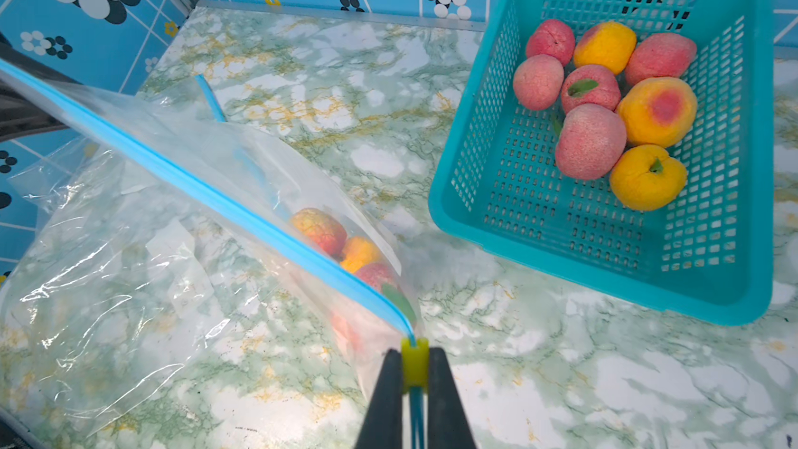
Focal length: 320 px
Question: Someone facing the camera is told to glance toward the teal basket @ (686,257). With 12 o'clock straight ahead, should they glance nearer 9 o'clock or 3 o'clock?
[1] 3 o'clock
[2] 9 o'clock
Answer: 2

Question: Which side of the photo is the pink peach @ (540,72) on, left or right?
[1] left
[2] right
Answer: 2

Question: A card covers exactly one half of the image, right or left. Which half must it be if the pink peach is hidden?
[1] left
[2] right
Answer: 2

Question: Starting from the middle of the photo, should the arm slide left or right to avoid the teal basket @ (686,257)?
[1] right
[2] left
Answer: 2

